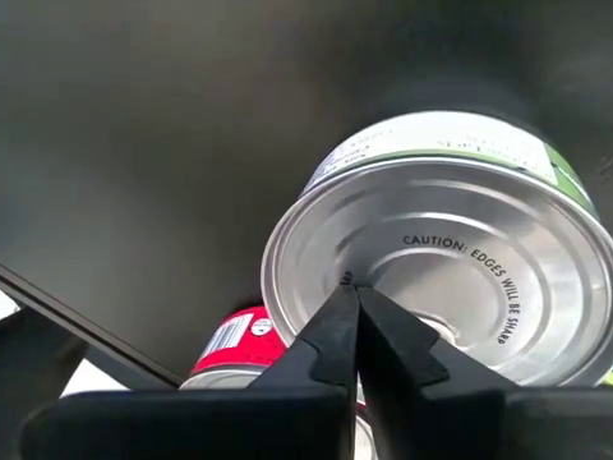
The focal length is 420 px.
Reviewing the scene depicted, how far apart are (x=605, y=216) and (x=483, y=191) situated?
0.048 m

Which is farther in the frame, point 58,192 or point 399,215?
point 58,192

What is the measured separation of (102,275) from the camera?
18.4cm

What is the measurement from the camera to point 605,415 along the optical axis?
0.033 m

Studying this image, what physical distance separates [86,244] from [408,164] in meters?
0.145

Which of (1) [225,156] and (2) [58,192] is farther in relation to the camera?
(2) [58,192]

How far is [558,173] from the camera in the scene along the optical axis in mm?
92

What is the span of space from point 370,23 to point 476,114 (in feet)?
0.114

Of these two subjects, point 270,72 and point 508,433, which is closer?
point 508,433

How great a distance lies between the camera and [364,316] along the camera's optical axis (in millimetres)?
86

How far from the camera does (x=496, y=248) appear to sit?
0.094 m

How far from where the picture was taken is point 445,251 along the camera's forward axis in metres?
0.097

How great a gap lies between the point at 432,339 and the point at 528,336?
0.148 ft

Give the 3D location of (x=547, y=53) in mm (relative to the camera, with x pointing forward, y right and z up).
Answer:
(93, 56, 41)

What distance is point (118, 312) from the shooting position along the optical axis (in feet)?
0.644

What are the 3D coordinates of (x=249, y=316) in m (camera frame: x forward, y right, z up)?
(0.160, -0.022, -0.033)

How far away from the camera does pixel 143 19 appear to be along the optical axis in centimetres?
11.6
